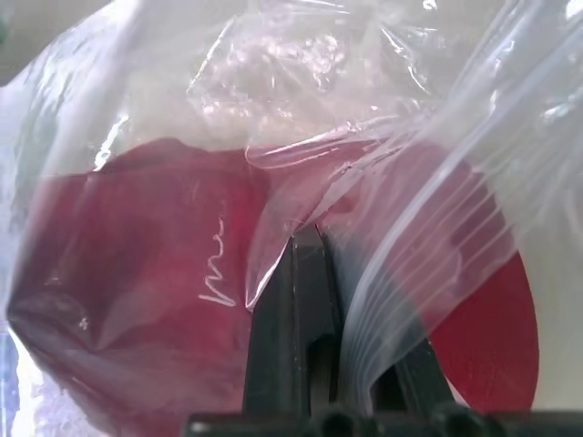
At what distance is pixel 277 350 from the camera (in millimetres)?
60

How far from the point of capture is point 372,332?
0.220 feet

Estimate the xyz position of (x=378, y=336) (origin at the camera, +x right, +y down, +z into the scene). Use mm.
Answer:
(16, 22, 67)

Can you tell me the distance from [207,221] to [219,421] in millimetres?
74

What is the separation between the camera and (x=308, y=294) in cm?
6.8

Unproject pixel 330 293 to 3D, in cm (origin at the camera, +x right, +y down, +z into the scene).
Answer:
(0.7, 1.4, 7.0)

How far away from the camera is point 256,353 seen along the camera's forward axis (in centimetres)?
6.1

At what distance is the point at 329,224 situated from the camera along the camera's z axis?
3.75 inches

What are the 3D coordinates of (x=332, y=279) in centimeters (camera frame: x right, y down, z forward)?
(0.9, 1.2, 7.4)

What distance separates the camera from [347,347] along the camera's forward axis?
0.217 feet

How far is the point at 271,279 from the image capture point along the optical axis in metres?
0.07

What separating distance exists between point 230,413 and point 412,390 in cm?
3.1

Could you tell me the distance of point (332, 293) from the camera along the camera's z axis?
70 millimetres

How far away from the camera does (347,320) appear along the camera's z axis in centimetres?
6.8

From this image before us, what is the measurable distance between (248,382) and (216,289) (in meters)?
0.05
